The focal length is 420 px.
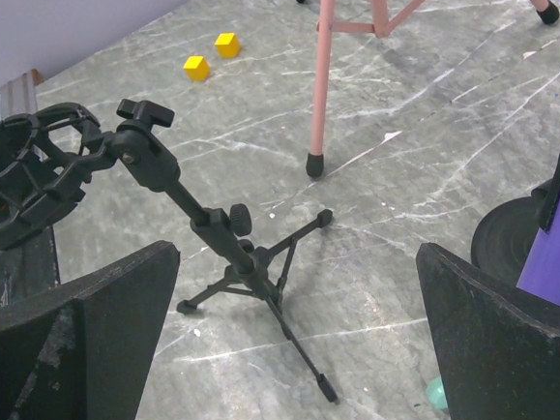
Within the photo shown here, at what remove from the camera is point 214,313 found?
428 millimetres

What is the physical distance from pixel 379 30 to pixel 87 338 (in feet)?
1.61

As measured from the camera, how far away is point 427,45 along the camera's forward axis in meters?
0.53

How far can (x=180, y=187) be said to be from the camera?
0.24 meters

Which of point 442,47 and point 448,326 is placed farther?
point 442,47

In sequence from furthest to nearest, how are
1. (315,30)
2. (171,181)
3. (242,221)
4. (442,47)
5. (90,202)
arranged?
(315,30) → (90,202) → (442,47) → (242,221) → (171,181)

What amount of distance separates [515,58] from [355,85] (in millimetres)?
193

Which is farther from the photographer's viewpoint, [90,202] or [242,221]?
[90,202]

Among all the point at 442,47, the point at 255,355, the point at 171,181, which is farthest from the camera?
the point at 442,47

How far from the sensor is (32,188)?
22.6cm

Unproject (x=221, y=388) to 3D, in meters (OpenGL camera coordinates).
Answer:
(-0.053, -0.161, -0.387)

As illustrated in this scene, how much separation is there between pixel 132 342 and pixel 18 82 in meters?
0.84

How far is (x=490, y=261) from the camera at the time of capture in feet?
1.16

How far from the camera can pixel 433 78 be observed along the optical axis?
0.50m

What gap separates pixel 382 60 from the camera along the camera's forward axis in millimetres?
540

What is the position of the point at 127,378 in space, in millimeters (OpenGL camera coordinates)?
(-41, -45, -117)

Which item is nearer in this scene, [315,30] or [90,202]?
[90,202]

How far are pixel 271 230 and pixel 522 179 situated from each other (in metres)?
0.26

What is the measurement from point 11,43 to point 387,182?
2.325 ft

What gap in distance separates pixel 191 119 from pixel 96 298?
1.708ft

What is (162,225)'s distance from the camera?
0.51 meters

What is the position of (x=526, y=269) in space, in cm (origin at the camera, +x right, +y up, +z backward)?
(14.1, -3.4, -23.0)

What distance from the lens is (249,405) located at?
37.1 centimetres
